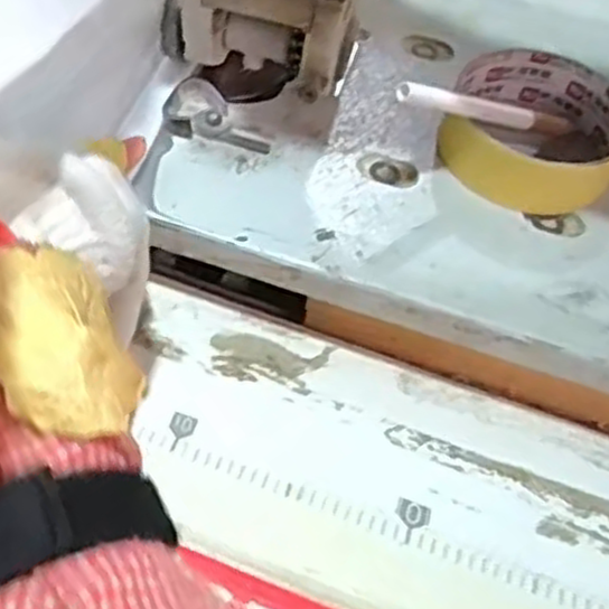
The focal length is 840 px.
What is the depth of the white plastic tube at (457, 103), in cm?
36.1
